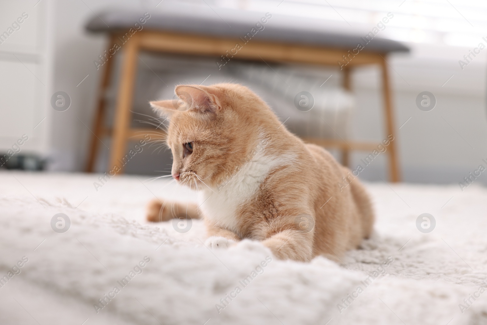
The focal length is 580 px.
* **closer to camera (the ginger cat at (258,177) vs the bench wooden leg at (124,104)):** the ginger cat
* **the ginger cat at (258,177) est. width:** 0.6 ft
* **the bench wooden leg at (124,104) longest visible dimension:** 1.2 ft
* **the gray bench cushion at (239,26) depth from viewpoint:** 5.3 ft
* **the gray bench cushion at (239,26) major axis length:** 2.9 ft
